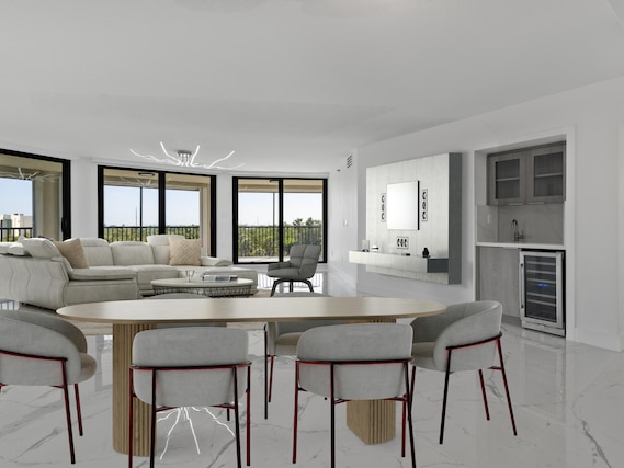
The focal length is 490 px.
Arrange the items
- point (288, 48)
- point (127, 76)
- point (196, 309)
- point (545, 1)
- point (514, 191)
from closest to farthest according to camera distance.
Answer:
1. point (196, 309)
2. point (545, 1)
3. point (288, 48)
4. point (127, 76)
5. point (514, 191)

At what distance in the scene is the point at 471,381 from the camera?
3.66m

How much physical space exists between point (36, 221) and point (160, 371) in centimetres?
844

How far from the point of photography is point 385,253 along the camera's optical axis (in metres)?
7.49

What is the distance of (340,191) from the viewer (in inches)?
430

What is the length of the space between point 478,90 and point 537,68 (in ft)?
2.46

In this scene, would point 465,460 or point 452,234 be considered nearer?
point 465,460

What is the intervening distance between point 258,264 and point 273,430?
9894 millimetres

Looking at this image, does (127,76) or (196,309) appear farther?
(127,76)

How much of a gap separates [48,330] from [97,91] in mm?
3706

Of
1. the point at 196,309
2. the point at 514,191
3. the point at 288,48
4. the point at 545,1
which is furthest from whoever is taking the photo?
the point at 514,191

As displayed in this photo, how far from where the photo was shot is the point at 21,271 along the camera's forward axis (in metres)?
6.76

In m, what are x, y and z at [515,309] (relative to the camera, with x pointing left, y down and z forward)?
(-2.40, 0.89, 5.71)

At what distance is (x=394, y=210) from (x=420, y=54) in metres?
3.59

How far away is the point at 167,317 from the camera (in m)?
2.31

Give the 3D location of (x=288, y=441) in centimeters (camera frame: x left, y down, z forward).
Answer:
(12, 111, 262)

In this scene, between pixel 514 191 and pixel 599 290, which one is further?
pixel 514 191

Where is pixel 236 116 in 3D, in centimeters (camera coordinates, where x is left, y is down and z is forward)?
(97, -151, 632)

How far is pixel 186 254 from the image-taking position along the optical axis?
28.6 ft

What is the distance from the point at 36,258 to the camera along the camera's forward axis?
658 centimetres

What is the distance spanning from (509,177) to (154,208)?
804 centimetres

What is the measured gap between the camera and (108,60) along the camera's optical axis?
4.27 meters

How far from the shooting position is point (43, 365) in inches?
89.4
